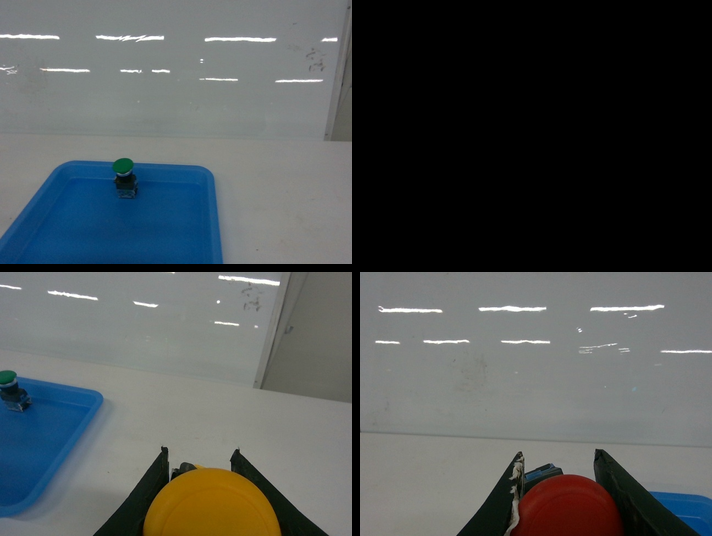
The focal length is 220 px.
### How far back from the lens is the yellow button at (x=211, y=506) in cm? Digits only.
6.2

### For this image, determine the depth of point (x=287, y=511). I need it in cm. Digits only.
6.4

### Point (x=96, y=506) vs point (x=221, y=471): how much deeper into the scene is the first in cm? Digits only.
24.5

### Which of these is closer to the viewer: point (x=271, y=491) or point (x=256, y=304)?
point (x=271, y=491)

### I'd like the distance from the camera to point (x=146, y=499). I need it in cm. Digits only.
6.7

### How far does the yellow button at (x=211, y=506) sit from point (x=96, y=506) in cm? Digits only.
30.4

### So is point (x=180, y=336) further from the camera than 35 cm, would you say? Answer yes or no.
yes

